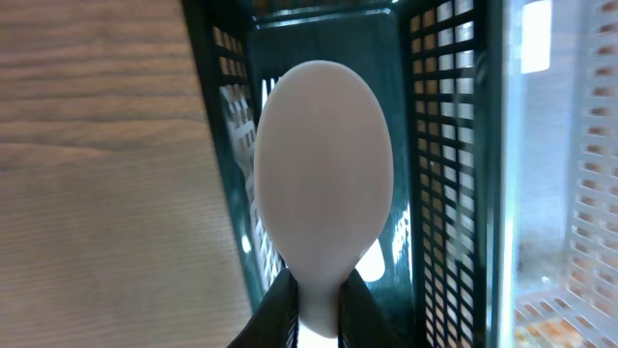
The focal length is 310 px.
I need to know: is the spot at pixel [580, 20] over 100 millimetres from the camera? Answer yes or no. Yes.
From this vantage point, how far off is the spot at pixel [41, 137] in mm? 206 millimetres.
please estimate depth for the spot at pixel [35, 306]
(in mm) 235 millimetres.
